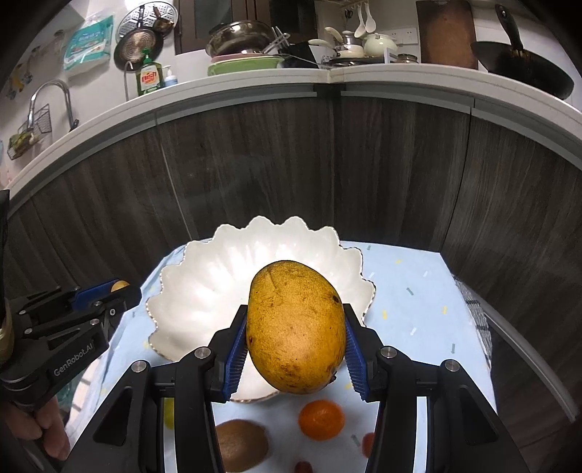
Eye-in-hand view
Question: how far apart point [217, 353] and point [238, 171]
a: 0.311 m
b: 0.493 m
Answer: b

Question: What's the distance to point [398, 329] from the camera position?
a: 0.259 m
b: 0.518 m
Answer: a

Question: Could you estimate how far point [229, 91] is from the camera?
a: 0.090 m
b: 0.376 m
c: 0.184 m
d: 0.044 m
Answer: b

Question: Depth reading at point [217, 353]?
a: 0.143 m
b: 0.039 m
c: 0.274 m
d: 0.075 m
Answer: d

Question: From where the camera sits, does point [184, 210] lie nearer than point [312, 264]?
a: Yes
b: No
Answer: b

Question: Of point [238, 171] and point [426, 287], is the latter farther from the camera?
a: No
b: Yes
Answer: a

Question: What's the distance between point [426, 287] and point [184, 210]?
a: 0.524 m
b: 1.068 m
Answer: a

